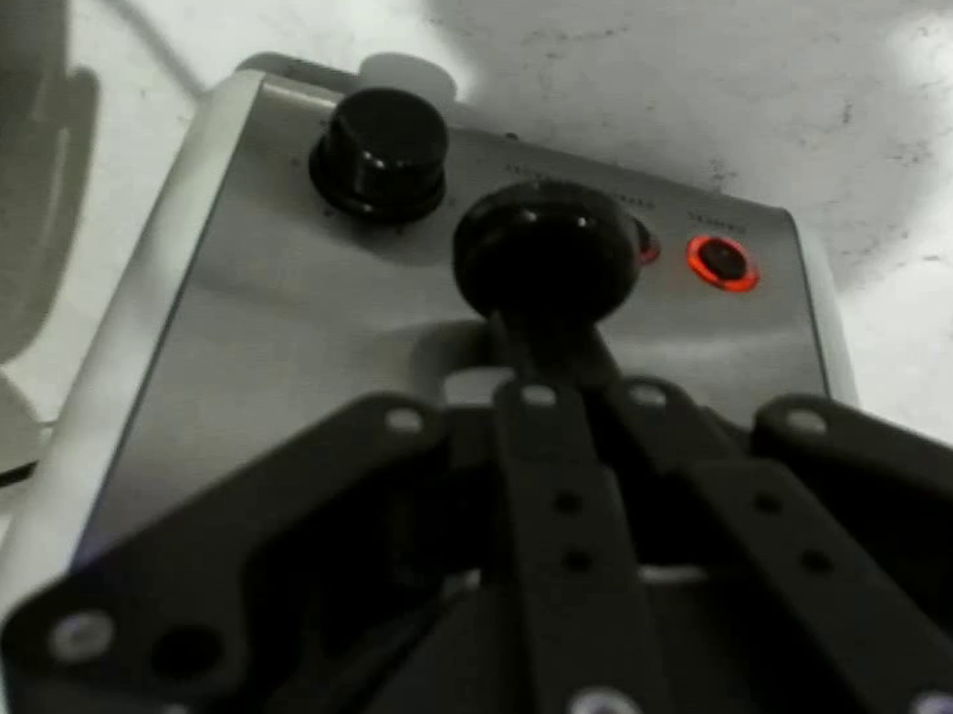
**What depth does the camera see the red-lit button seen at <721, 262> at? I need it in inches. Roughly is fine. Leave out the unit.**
8

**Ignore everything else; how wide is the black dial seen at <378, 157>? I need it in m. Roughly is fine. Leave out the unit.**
0.03

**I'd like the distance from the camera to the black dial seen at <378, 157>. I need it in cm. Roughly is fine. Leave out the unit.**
19

